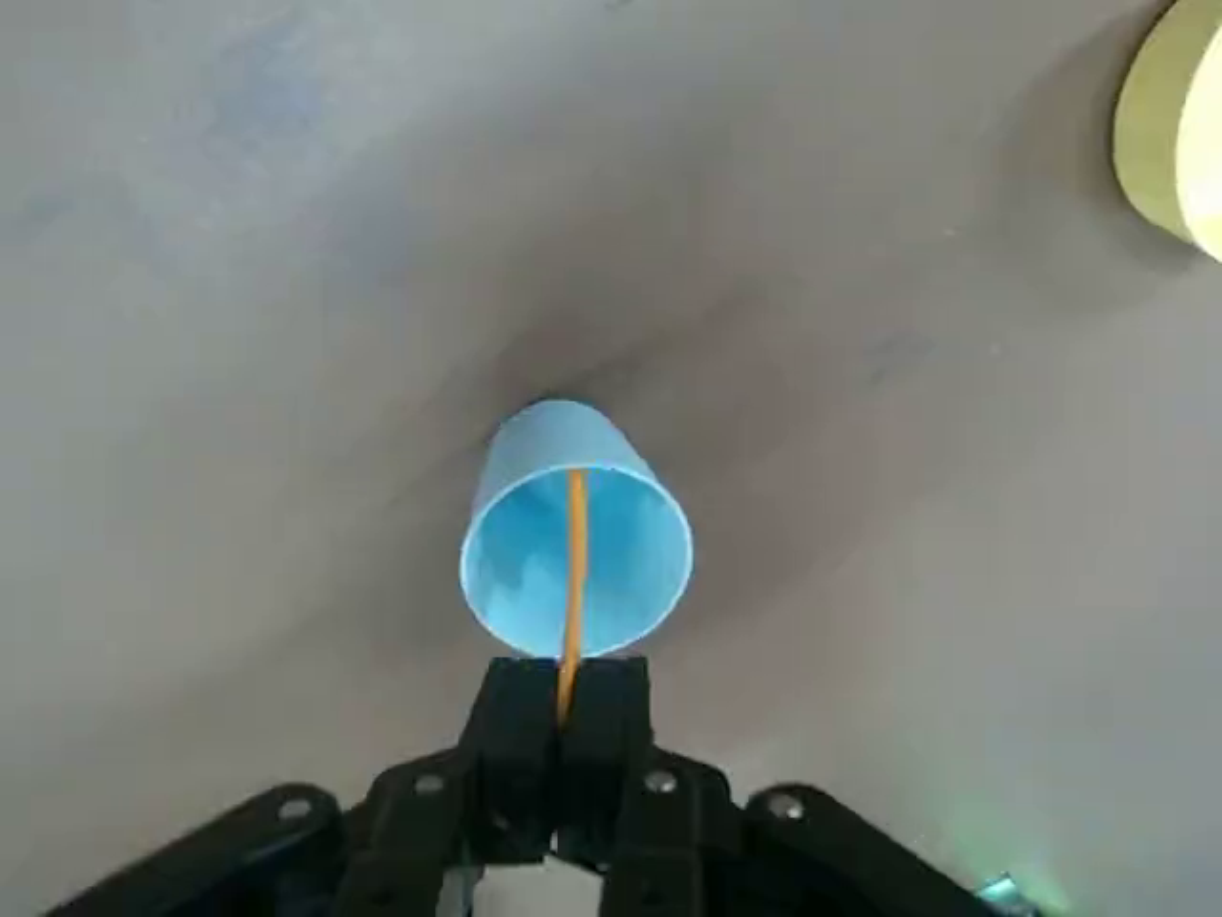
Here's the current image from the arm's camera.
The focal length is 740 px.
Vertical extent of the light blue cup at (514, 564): 7.7cm.
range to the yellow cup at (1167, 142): 25.7cm.
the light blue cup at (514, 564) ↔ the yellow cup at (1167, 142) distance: 27.9cm.
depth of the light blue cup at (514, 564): 28.3cm.
